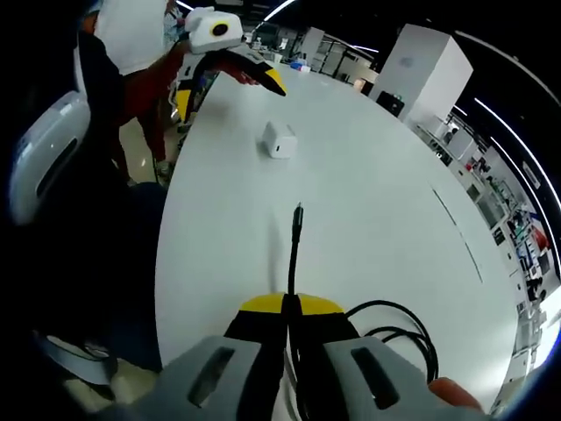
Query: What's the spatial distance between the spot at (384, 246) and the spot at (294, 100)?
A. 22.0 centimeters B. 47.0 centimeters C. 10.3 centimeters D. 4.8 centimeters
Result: B
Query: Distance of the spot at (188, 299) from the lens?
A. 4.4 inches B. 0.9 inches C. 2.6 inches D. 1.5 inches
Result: A
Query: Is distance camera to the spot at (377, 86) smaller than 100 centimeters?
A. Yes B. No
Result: B
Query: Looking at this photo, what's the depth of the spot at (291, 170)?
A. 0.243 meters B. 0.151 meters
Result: A
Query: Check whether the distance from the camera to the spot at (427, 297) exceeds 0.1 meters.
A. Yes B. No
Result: A
